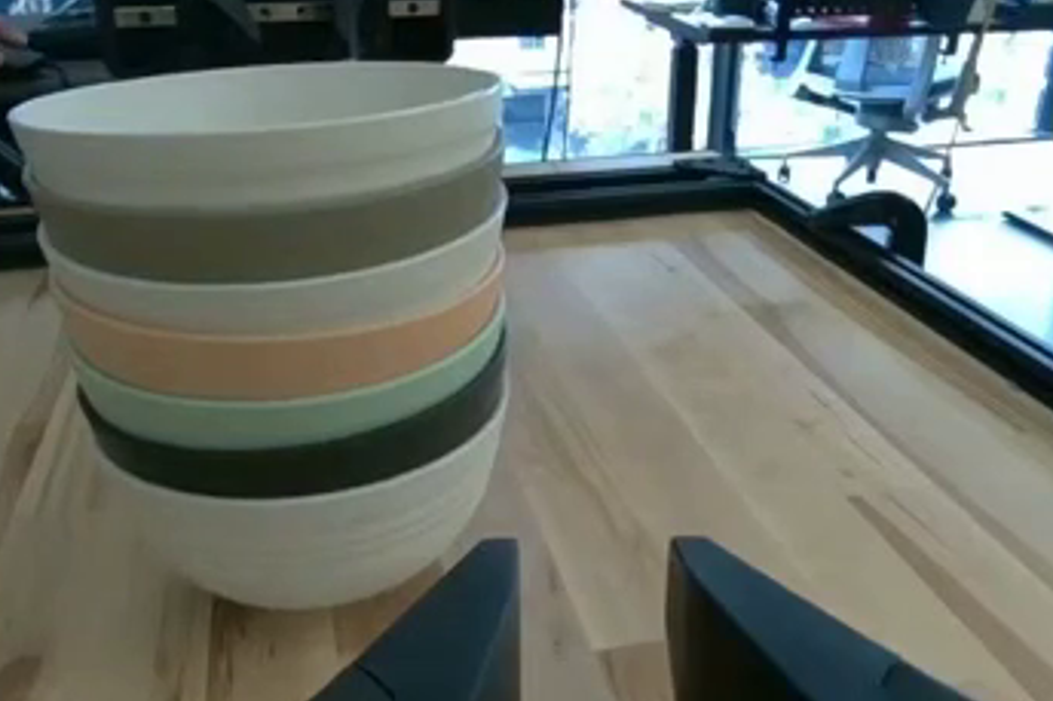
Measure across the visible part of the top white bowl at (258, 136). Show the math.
Real size ≈ 13.2 cm
Edges: (26, 158), (498, 117)
Size in pixels = √((498 - 26)² + (158 - 117)²) = 474 px
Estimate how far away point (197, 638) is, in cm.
36.2
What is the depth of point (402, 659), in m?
0.075
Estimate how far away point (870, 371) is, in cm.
54.8
